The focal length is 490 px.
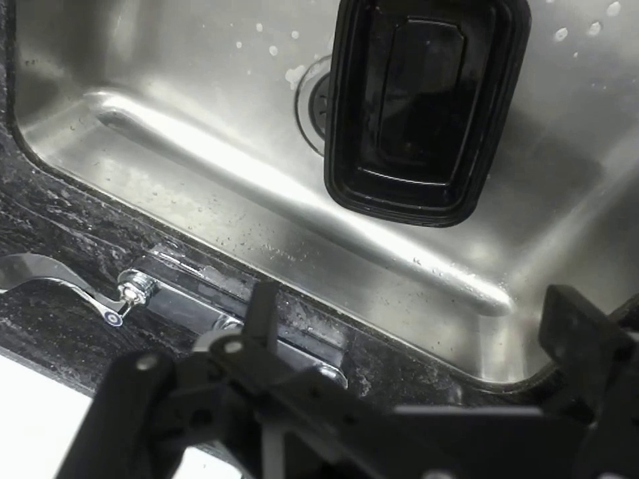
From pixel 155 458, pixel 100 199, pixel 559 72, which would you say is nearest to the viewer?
pixel 155 458

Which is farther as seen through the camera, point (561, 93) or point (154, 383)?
point (561, 93)

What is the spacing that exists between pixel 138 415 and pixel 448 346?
18.02 inches

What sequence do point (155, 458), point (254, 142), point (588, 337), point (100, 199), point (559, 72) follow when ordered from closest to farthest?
point (155, 458)
point (588, 337)
point (559, 72)
point (100, 199)
point (254, 142)

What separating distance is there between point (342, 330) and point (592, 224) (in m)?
0.264

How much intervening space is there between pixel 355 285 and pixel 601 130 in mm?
277

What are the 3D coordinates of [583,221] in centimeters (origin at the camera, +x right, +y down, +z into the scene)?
(26.0, -1.7, 48.0)

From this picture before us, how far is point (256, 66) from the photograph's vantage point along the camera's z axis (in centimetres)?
49.8

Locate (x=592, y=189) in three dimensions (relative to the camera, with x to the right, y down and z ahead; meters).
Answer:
(0.265, -0.049, 0.475)

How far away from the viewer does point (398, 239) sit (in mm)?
564

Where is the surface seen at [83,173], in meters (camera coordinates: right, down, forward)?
(-0.236, -0.066, 0.491)

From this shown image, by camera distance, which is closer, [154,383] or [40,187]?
[154,383]

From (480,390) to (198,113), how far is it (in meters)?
0.417

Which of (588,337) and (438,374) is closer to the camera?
(588,337)

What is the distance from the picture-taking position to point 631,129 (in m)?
0.441

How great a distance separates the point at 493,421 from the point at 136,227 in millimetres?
454

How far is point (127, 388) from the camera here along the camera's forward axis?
98mm

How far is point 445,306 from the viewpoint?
55.3 centimetres

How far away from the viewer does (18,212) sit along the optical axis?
0.519 m

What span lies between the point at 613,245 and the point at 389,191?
8.60 inches

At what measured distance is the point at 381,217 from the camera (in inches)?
20.75

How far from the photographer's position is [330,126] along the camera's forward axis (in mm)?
460

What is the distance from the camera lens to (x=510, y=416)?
96mm
